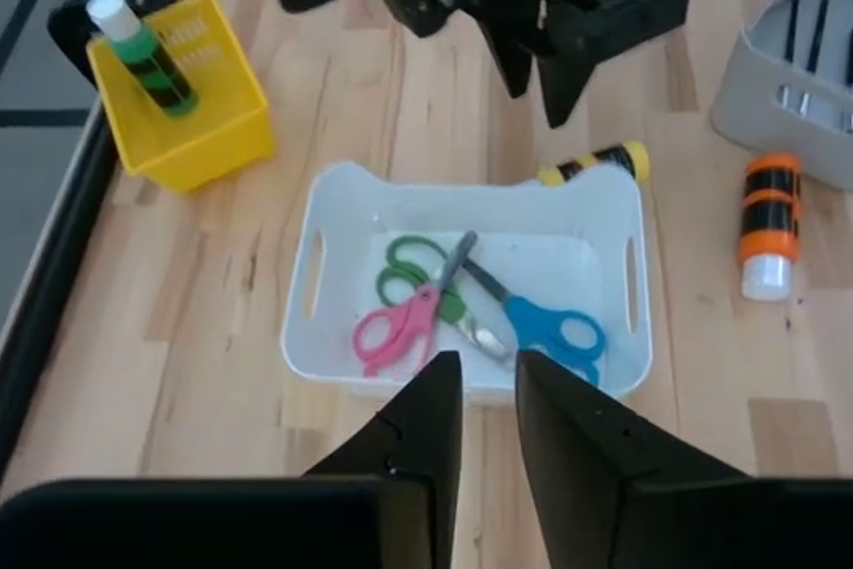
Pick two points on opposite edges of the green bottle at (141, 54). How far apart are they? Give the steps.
Real size ≈ 3.4 cm
Edge pixels: (126, 67), (159, 40)
Apparent size = √((159 − 126)² + (67 − 40)²) = 43 px
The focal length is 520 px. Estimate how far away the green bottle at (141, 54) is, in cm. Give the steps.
Distance = focal length × real size / apparent size = 520 × 3.4 / 43 = 41.1 cm
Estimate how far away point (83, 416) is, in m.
0.361
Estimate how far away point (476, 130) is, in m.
0.425
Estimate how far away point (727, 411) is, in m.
0.321
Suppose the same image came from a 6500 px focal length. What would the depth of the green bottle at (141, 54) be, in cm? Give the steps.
Distance = focal length × real size / apparent size = 6500 × 3.4 / 43 = 514.0 cm
